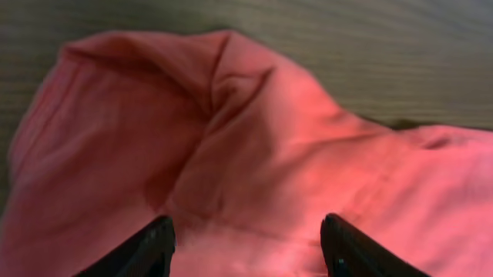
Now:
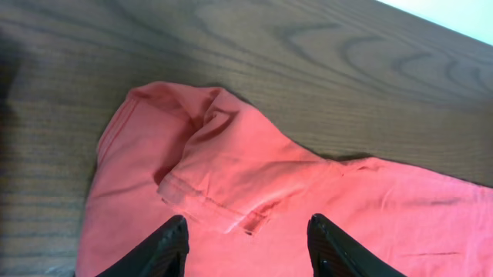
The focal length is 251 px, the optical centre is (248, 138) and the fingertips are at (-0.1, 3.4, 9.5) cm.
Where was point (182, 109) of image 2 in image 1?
[164, 76]
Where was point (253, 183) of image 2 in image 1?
[289, 183]
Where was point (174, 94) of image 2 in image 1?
[143, 51]
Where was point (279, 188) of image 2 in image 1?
[329, 186]
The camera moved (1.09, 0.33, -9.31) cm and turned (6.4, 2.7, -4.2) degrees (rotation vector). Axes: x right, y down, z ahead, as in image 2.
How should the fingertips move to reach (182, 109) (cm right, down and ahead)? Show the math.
Same point in image 1: (164, 76)
Lens distortion: small
Without the rotation = (164, 76) rotated by (-6.4, -2.7, 4.2) degrees = (156, 98)
Parallax in x = 156 - 182 = -26 px
Pixels from centre = 156 - 248 = -92 px
Depth = (focal length * move right - pixels from centre * move ahead) / parallax = (251 * 1.09 - (-92) * (-9.31)) / (-26) = (273.59 - 856.52) / (-26) = -582.93 / (-26) = 22.4 cm
Right of the camera = (x - centre x) * depth / focal length = (182 - 248) * 22.4 / 251 = -5.9 cm
Down from the camera = (y - centre y) * depth / focal length = (109 - 138) * 22.4 / 251 = -2.6 cm
From the fingertips = (right, down, depth) - fingertips = (-5.9, -2.6, 22.4) - (-0.1, 3.4, 9.5) = (-5.8, -6.0, 12.9) cm
Would closing now pinch that exact spot? no
